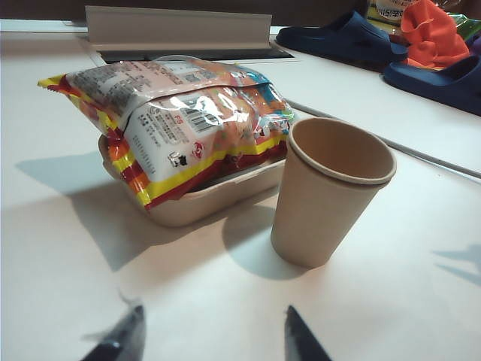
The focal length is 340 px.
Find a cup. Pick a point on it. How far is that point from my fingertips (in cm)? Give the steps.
Where the fingertips would meet: pixel (213, 318), depth ≈ 9.5 cm
Cup: pixel (340, 165), depth ≈ 27.2 cm
Ahead = object depth - fingertip depth = 27.2 - 9.5 = 17.7 cm
Right of the fingertips ≈ 8.4 cm
Down from the fingertips ≈ -5.1 cm
Distance = √(ahead² + right² + down²) = √(17.7² + 8.4² + (-5.1)²) = 20.2 cm
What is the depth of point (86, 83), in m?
0.248
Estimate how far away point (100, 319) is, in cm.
20.9
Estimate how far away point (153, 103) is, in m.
0.232
